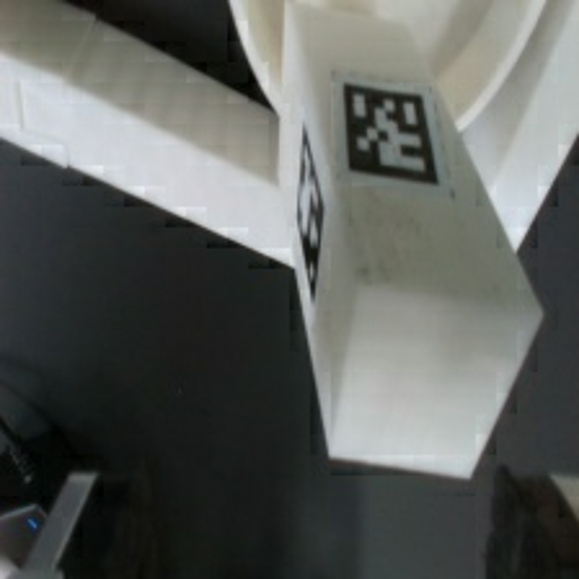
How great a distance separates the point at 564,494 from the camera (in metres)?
0.075

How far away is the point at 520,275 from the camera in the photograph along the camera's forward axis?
0.080m

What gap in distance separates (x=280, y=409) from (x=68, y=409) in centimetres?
13.8

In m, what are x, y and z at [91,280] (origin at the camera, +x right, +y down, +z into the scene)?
(-0.109, -0.001, 0.221)

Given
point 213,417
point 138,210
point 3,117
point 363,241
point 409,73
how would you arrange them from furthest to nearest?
point 213,417 → point 138,210 → point 3,117 → point 409,73 → point 363,241

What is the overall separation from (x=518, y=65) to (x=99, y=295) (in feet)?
0.680

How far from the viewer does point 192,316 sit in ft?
0.752

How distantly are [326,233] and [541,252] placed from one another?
6.28 inches

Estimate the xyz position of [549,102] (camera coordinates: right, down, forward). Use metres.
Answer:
(0.085, -0.034, 0.137)

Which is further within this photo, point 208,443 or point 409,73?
point 208,443

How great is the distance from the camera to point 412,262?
7.9 centimetres

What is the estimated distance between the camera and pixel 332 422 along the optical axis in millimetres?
95

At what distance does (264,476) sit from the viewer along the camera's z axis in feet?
0.949

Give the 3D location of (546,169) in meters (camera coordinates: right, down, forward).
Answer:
(0.091, -0.023, 0.147)

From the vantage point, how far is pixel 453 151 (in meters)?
0.094

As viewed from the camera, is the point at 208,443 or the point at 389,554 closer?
the point at 208,443

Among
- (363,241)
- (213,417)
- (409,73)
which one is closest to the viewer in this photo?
(363,241)

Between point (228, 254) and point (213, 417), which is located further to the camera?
point (213, 417)

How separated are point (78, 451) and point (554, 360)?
0.999 feet

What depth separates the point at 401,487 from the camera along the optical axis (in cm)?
28.9

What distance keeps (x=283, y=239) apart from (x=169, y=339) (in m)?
0.103

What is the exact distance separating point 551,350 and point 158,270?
218 mm

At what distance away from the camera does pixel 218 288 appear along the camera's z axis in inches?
8.65
